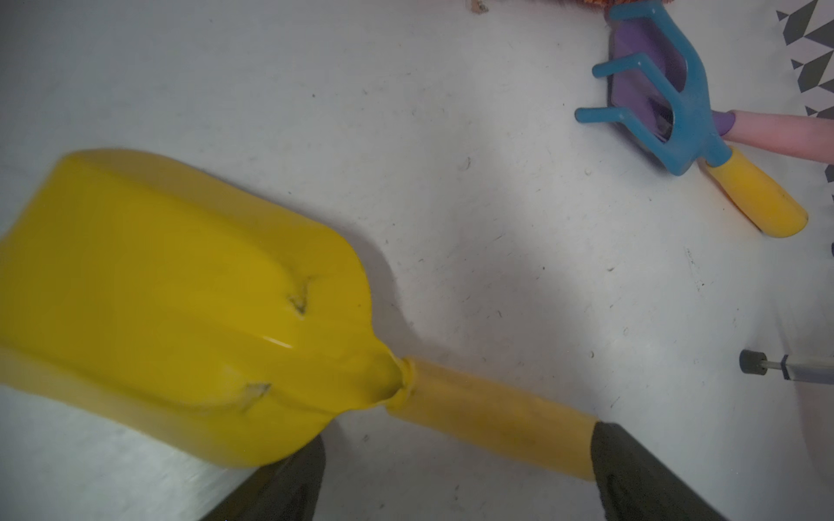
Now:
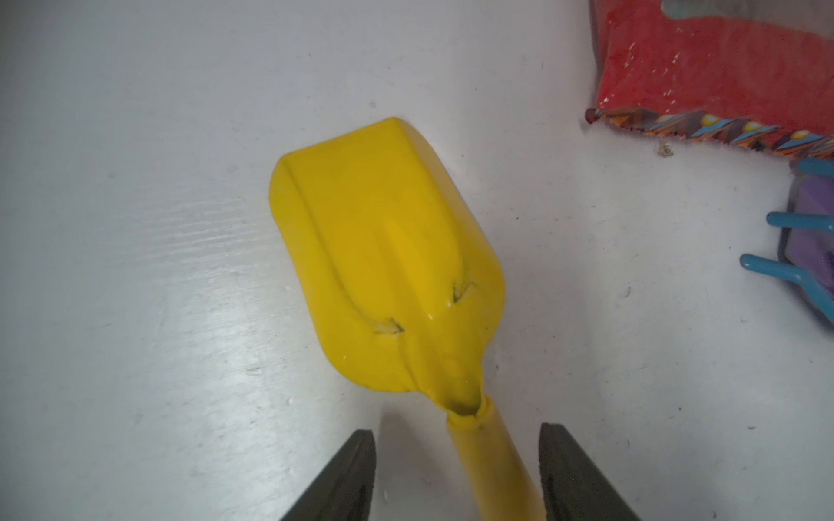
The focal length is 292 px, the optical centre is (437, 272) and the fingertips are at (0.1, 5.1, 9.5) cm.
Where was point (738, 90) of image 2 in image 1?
out of view
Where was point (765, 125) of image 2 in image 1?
out of view
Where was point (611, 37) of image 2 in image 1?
out of view
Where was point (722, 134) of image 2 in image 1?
out of view
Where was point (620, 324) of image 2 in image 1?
[466, 198]
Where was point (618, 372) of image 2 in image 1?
[475, 247]
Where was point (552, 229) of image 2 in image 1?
[362, 105]
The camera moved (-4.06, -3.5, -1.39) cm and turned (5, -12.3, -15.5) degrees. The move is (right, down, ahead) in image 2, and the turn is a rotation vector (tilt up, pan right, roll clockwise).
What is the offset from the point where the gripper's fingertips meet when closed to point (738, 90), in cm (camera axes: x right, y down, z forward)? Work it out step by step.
Match in image 1: out of view, so can't triangulate
Depth by eye ≈ 13.4 cm
Right of the camera ≈ 13.8 cm
Down from the camera ≈ -7.9 cm
From the fingertips = (right, down, depth) - fingertips = (13.8, -7.9, 13.4) - (0.1, 5.1, 9.5) = (13.7, -13.0, 3.9) cm
Is that point where the fingertips would close? no
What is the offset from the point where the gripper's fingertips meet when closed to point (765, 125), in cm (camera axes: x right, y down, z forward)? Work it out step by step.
Match in image 1: out of view, so can't triangulate
Depth by eye ≈ 14.5 cm
Right of the camera ≈ 16.3 cm
Down from the camera ≈ -6.9 cm
From the fingertips = (right, down, depth) - fingertips = (16.3, -6.9, 14.5) - (0.1, 5.1, 9.5) = (16.2, -12.0, 5.0) cm
Is that point where the fingertips would close? no
